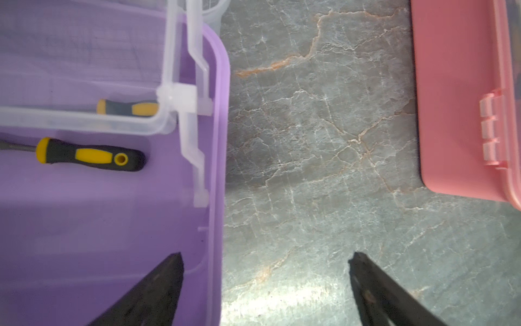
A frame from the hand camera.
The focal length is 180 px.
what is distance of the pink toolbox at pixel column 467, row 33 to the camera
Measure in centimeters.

16.1

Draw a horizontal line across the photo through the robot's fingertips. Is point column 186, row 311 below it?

yes

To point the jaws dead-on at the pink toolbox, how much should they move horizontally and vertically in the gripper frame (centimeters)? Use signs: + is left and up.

-18.2, 11.0

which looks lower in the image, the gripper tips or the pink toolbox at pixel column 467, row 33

the gripper tips

